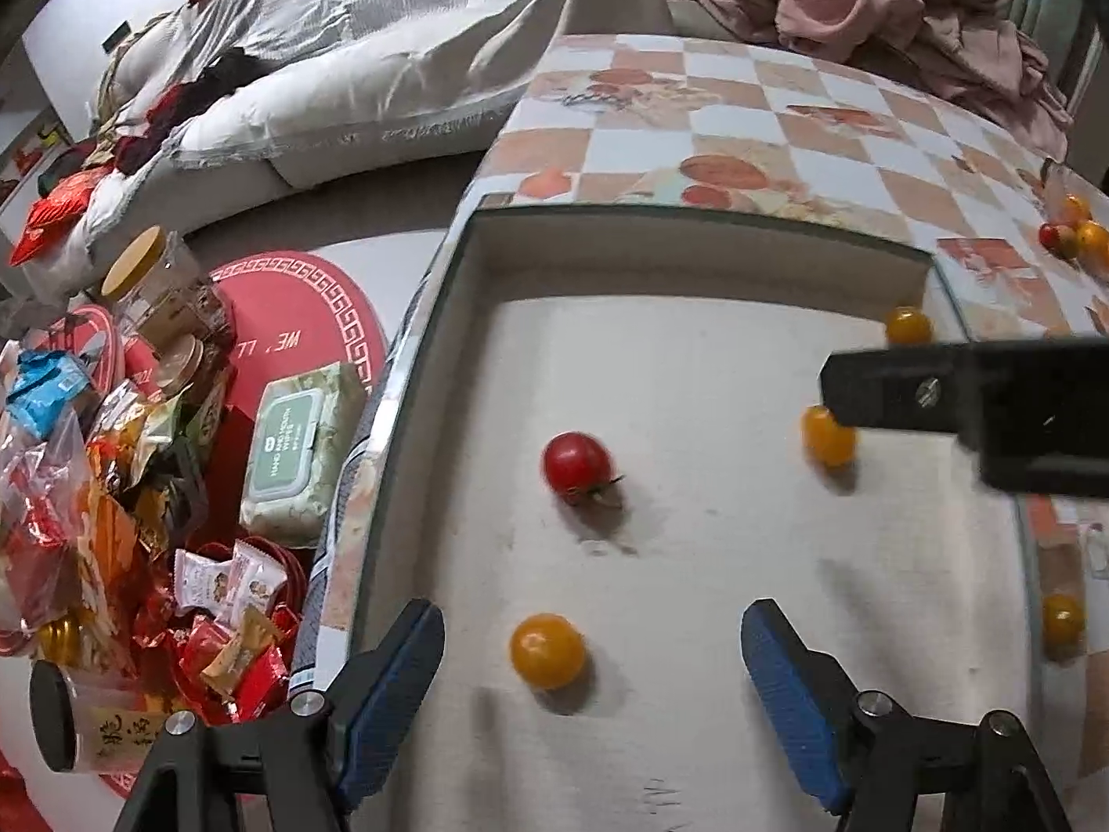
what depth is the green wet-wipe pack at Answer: 32.9 centimetres
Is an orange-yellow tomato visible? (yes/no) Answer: yes
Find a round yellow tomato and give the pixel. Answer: (909, 327)
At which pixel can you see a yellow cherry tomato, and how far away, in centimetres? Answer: (549, 649), 12.2 centimetres
